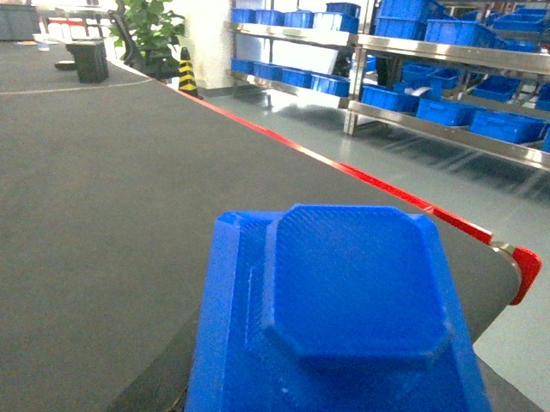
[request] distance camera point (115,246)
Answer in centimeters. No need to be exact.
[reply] Around 45 cm.
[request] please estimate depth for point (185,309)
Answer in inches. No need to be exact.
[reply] That's 14 in.
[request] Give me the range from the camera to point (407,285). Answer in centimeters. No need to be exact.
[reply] Point (407,285) sits about 6 cm away.
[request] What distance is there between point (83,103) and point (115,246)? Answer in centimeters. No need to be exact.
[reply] About 82 cm apart.
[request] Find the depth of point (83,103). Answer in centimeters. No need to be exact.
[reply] I'd say 106 cm.
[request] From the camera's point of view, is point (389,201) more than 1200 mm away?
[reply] No.
